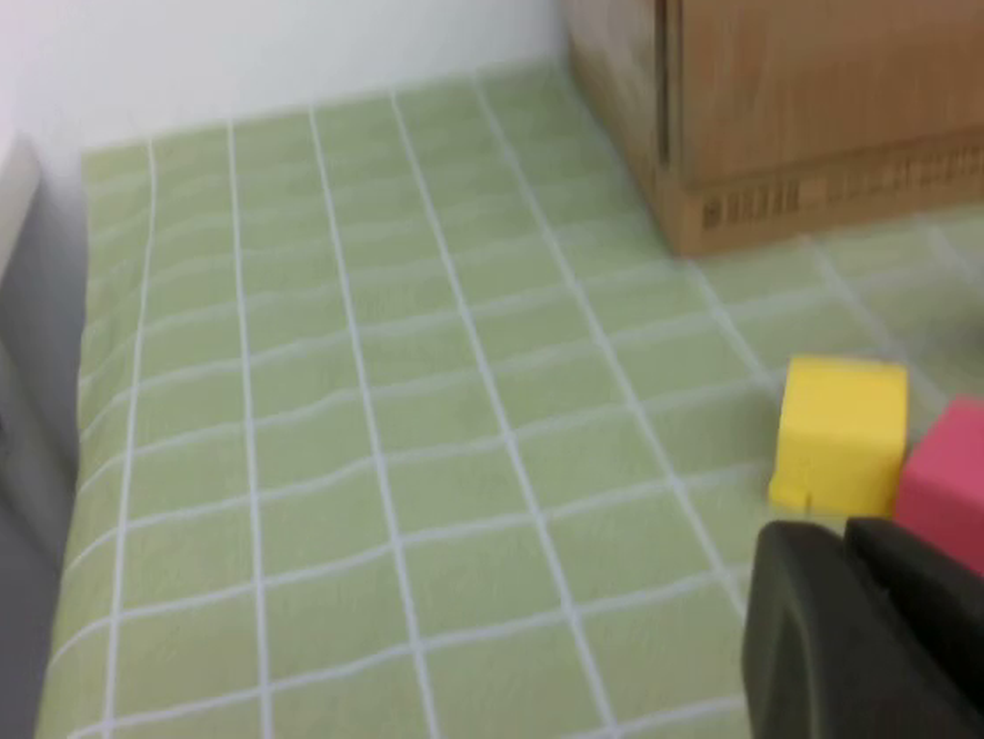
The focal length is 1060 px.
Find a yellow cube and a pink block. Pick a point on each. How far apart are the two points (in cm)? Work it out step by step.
Yellow cube: at (840, 440), depth ~ 32.0 cm
Pink block: at (939, 505), depth ~ 30.3 cm
Difference in the image plane ~ 2.7 cm
Depth difference = 32.0 - 30.3 = 1.7 cm
Distance = sqrt(difference in the image plane**2 + depth difference**2) = sqrt(2.7**2 + 1.7**2) = 3.2 cm
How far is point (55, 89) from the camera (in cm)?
60.3
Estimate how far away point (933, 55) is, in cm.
39.7
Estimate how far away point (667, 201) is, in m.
0.45
